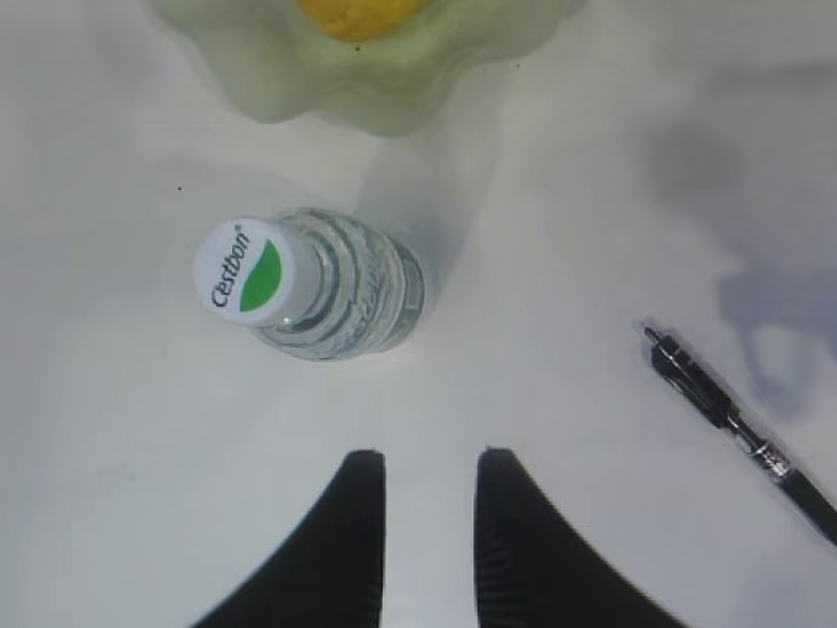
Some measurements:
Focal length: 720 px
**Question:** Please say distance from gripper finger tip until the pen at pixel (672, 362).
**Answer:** 25.4 centimetres

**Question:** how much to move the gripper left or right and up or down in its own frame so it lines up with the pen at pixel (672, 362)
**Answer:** 11.9 centimetres right / 7.2 centimetres down

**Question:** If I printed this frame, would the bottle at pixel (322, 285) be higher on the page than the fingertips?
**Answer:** yes

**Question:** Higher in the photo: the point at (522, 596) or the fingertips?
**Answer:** the fingertips

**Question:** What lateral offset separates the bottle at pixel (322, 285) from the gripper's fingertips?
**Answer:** 3.2 centimetres left

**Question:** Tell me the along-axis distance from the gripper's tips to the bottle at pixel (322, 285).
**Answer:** 11.0 centimetres

